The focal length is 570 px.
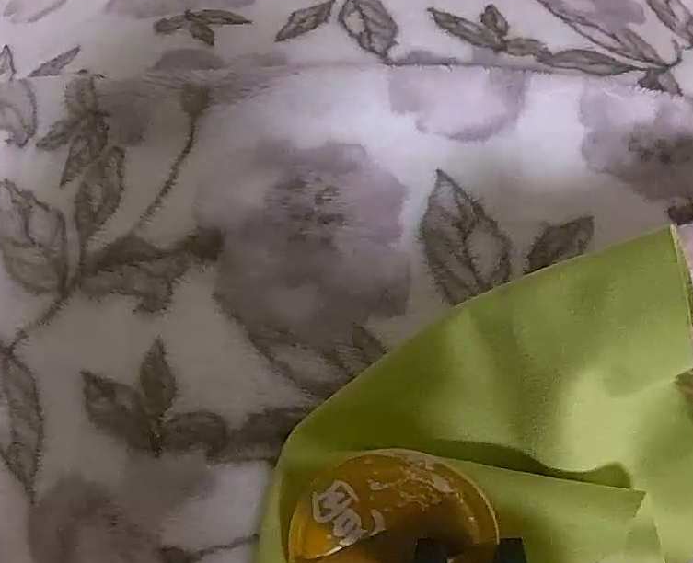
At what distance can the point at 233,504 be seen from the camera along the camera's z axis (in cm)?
14.0

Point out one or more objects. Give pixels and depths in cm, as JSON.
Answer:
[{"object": "rumpled green cloth", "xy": [520, 406], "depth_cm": 12.5}]

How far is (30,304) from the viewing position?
0.532 ft

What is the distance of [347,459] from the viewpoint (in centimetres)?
12.5

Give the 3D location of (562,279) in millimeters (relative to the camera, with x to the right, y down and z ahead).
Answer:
(47, -2, 119)

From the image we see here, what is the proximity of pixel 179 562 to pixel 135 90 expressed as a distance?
0.146 m

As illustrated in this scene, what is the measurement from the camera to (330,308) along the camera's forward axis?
0.160 meters

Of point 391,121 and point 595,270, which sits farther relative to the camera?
point 391,121

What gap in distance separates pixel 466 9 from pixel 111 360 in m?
0.182

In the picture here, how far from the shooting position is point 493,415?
0.427 ft

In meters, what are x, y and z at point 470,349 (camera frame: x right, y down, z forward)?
(0.029, 0.016, 0.131)

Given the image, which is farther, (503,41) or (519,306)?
(503,41)

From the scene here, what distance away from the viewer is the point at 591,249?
16.9 cm

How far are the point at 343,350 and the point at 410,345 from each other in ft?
0.078

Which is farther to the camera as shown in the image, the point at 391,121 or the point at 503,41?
the point at 503,41

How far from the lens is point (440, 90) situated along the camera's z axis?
6.98 inches

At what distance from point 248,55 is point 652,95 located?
146 millimetres

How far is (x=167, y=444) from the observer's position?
0.479ft
